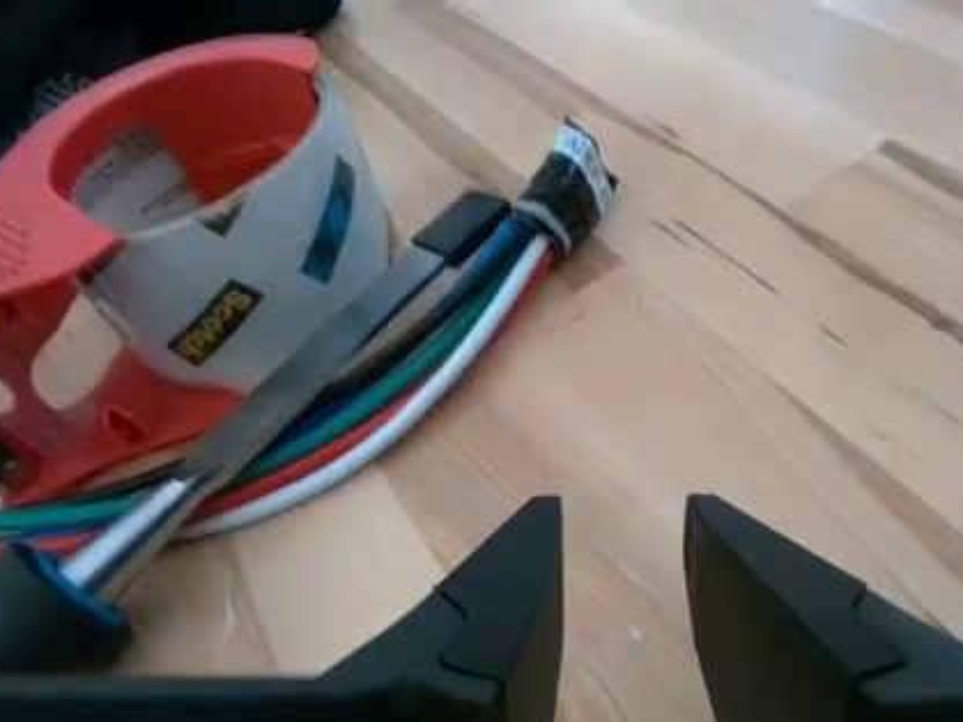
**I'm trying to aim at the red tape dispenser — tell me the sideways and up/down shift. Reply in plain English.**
The end effector points straight at the red tape dispenser after shifting 11.4 cm left and 5.9 cm up.

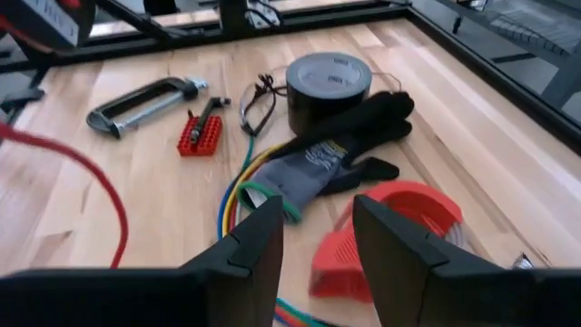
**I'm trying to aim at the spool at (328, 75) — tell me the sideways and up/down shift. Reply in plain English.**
The end effector points straight at the spool at (328, 75) after shifting 4.2 cm right and 2.3 cm up.

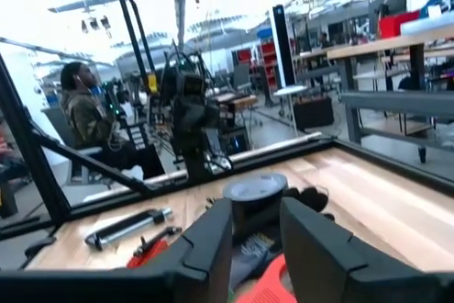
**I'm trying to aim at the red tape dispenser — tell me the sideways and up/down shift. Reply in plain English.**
The end effector points straight at the red tape dispenser after shifting 14.0 cm left and 24.4 cm down.

